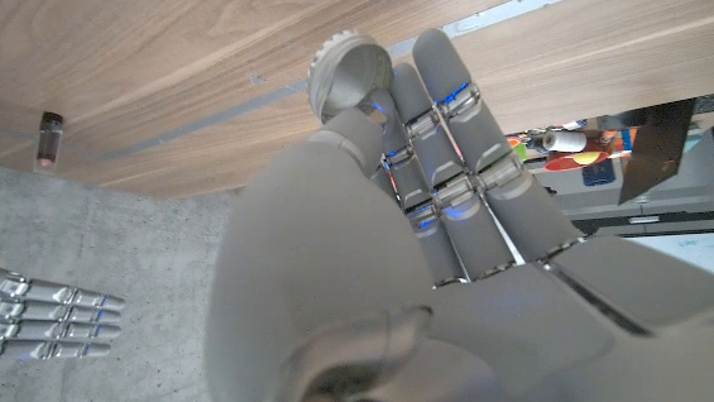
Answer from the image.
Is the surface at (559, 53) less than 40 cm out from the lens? yes
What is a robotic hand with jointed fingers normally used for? It is normally used for grasping and manipulating objects.
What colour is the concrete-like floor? The floor is grey.
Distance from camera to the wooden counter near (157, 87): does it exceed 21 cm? yes
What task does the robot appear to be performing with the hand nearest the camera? The robot appears to be holding or handling a round, ridged object in its fingers.
